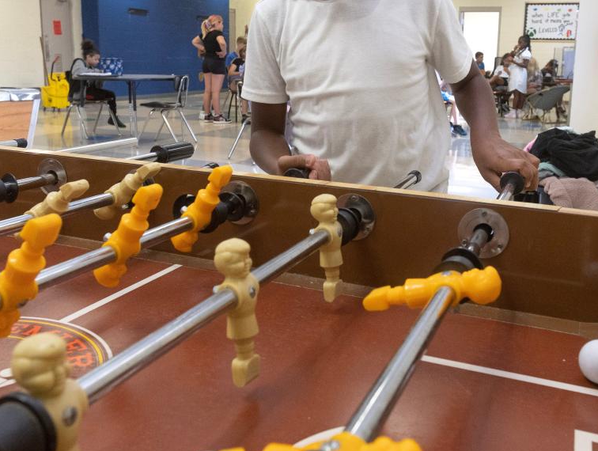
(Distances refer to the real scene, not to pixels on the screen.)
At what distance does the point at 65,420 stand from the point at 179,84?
23.3ft

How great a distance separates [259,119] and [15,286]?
1007 mm

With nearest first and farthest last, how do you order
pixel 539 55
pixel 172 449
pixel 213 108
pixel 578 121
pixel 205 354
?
pixel 172 449, pixel 205 354, pixel 578 121, pixel 213 108, pixel 539 55

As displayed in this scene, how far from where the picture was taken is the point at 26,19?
10.4 m

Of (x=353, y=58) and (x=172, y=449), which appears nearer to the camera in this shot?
(x=172, y=449)

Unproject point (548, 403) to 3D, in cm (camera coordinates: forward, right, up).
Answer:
(63, 26, -19)

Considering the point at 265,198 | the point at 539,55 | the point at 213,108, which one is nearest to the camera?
the point at 265,198

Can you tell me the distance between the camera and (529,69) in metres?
10.9

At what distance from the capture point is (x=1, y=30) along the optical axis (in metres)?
10.1

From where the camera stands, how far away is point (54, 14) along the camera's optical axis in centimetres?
1091

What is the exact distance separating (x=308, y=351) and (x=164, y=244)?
1.52 ft

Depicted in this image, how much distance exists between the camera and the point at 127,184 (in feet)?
3.47

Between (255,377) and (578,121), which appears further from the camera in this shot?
(578,121)

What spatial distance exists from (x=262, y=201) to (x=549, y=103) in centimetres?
901

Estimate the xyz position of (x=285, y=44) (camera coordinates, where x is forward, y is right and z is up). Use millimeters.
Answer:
(1504, -33, 445)

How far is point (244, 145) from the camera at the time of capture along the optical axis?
6.69 metres

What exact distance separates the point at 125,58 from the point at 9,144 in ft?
34.4

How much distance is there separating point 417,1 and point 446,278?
3.24 ft

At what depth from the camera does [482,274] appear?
66 cm

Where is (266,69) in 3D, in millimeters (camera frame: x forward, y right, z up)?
(1567, -82, 399)

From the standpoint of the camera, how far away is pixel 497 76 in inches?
420

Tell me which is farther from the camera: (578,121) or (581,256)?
(578,121)

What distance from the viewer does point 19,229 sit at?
1.07m
